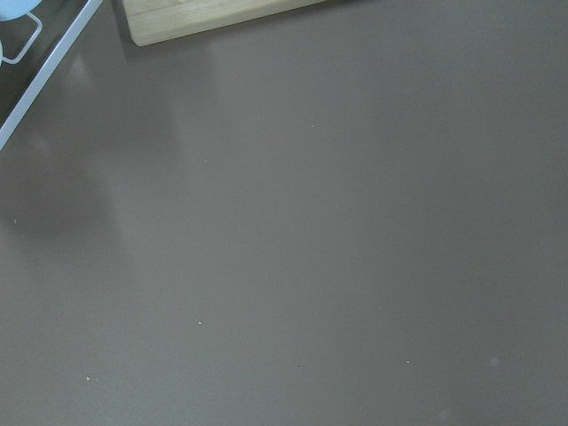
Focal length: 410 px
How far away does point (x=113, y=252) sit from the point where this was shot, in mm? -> Close to 365 millimeters.
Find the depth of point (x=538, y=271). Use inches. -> Looks like 14.7 inches.
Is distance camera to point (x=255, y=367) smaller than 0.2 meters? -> no
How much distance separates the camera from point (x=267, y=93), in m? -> It's about 0.369 meters away.
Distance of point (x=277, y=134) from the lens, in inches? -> Approximately 14.5 inches.
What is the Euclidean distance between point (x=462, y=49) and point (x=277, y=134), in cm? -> ~18.5 centimeters
